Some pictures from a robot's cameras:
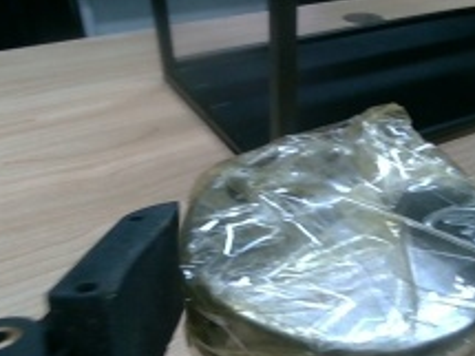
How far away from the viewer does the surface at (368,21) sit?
Relative to the camera, the surface at (368,21) sits at a depth of 49.7 centimetres.
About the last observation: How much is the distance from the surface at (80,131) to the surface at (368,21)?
The 3D distance between the surface at (80,131) and the surface at (368,21) comes to 33.1 centimetres.
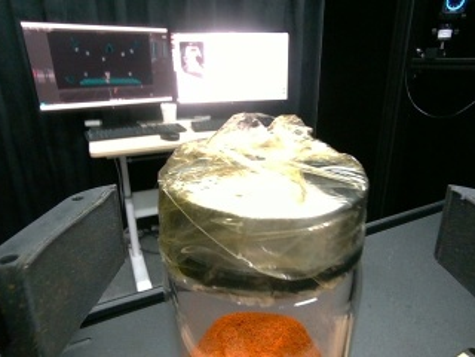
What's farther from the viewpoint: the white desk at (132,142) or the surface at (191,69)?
In this photo, of the white desk at (132,142) and the surface at (191,69), the more distant one is the surface at (191,69).
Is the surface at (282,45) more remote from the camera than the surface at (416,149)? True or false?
true
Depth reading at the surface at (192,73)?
Measured from the camera, the surface at (192,73) is 180.8 centimetres away.
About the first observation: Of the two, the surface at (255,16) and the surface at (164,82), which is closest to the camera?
Measured from the camera, the closer of the surface at (255,16) and the surface at (164,82) is the surface at (164,82).
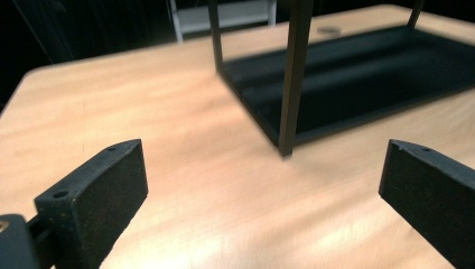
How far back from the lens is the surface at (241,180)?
Measured from the camera, the surface at (241,180) is 18.7 centimetres away.
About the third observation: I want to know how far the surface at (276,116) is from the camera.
The camera is separated from the surface at (276,116) by 23.7 centimetres.
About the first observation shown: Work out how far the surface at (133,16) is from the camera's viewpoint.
The distance between the lens and the surface at (133,16) is 162.6 centimetres.
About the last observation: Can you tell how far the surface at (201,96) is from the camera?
Seen from the camera, the surface at (201,96) lies at a depth of 28.8 centimetres.
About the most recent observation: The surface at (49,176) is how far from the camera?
Looking through the camera, the surface at (49,176) is about 19.9 centimetres away.
